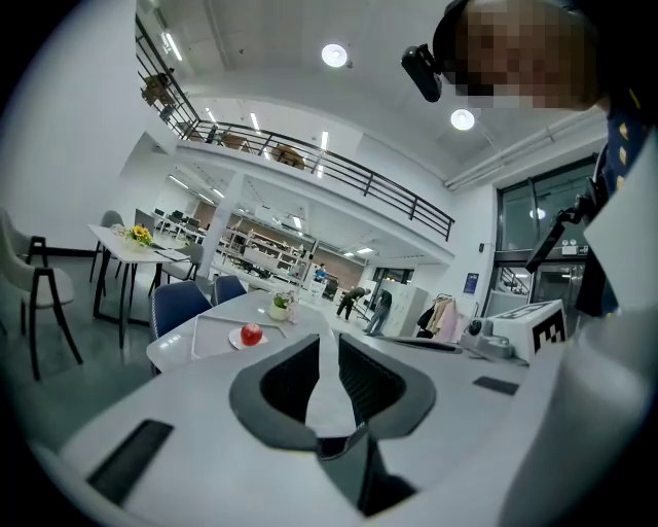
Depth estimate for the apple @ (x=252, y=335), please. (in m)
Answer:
0.479 m
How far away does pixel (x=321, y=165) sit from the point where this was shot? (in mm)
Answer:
3196 mm
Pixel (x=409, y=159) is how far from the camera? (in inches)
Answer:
145.1 in
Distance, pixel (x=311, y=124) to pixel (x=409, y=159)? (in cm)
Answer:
345.9 cm
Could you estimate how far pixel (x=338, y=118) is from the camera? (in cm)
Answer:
332.5 cm
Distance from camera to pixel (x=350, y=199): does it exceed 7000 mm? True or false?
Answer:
False
